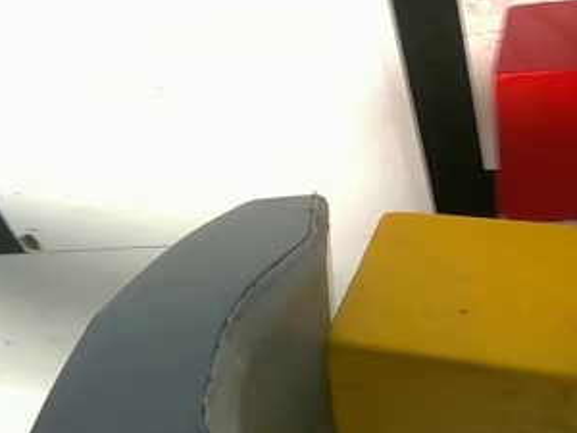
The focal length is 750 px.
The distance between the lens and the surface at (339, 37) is 21.4 cm.
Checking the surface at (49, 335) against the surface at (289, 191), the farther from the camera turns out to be the surface at (49, 335).
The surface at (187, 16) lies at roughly 22.4 cm from the camera.
